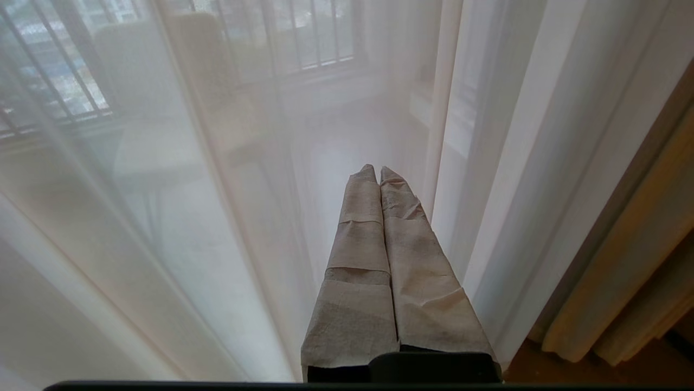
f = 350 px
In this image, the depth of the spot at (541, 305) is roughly 86.4cm.
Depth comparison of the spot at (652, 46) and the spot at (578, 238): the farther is the spot at (578, 238).
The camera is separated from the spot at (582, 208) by 64.7cm.
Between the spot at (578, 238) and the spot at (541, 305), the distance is 24.3cm.
